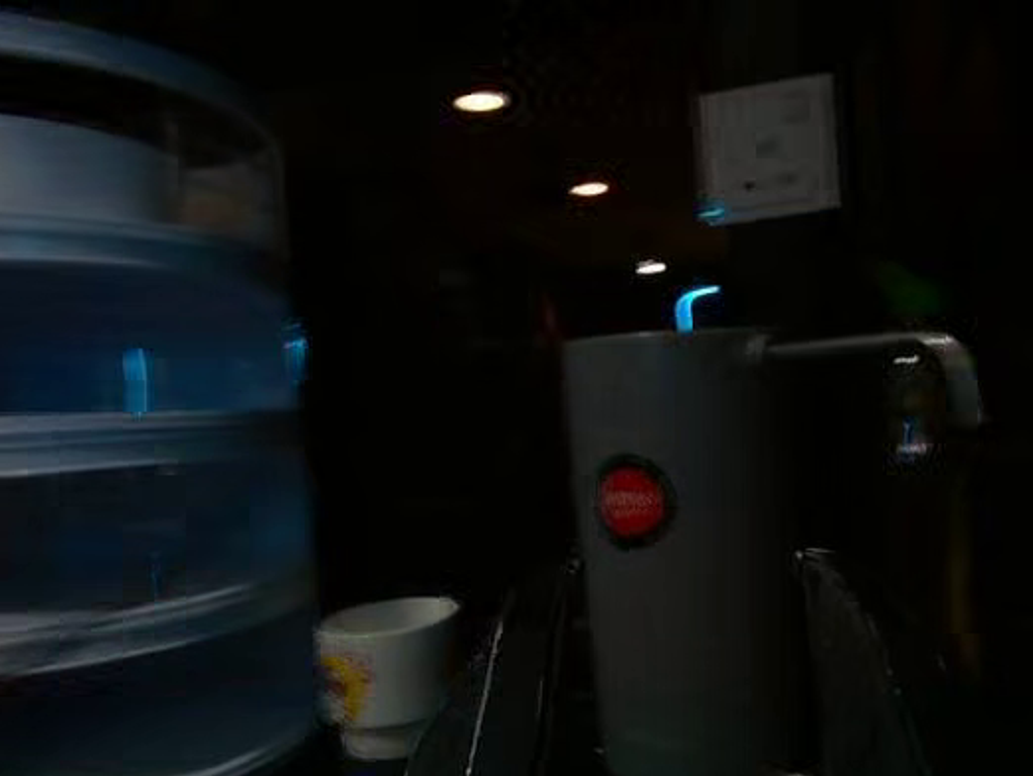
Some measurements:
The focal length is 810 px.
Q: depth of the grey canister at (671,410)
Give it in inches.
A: 15.5
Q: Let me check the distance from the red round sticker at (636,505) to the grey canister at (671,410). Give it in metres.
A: 0.050
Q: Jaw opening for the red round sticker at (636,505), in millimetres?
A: 38
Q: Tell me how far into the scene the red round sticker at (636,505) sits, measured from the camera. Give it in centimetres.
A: 40.1
